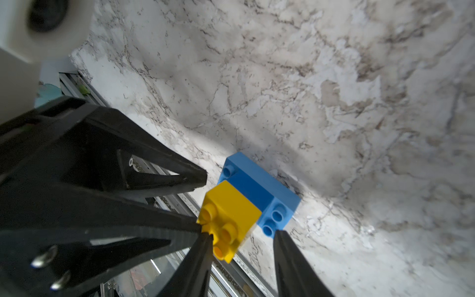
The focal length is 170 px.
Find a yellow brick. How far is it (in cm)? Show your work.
Pixel: (230, 214)
Edges: (201, 206), (245, 235)
Size in the image = sqrt((245 - 201)**2 + (235 - 206)**2) = 53 px
Physical size ~ 2.7 cm
Distance = focal length * physical size / size in the image = 170 * 2.7 / 53 = 8.7 cm
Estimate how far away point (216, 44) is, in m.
0.141
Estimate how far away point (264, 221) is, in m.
0.122
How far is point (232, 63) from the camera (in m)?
0.136
